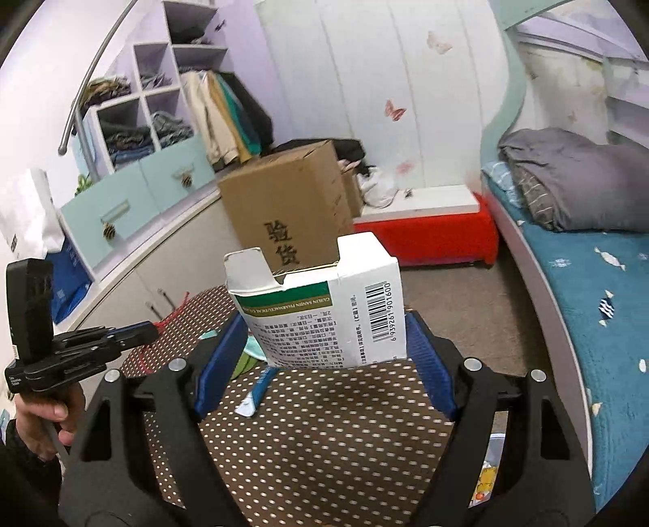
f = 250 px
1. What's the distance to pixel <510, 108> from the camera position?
Pixel <510, 108> sits about 96.7 cm away.
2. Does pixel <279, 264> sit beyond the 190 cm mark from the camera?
No
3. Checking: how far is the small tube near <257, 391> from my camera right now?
25.3 cm.
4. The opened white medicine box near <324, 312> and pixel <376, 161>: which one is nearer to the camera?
The opened white medicine box near <324, 312> is in front.
